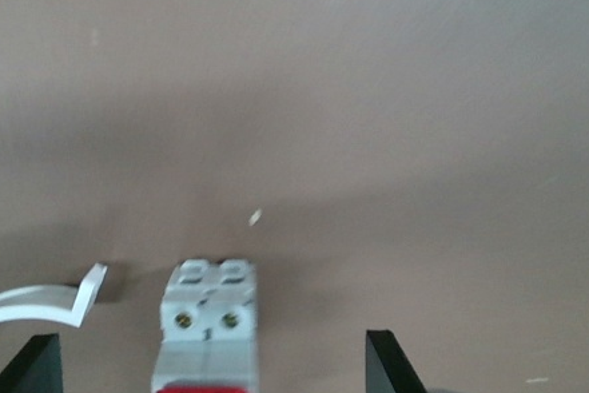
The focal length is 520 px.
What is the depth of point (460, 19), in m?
0.21
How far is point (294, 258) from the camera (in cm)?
23.4
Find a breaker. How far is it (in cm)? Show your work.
Position in the image: (207, 365)
Opposite edges: (155, 365), (258, 365)
Size in the image = 258 − 155 = 103 px
Real size ≈ 3.6 cm
Depth = focal length × real size ÷ size in the image = 520 × 3.6 ÷ 103 = 18.2 cm
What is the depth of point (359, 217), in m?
0.23
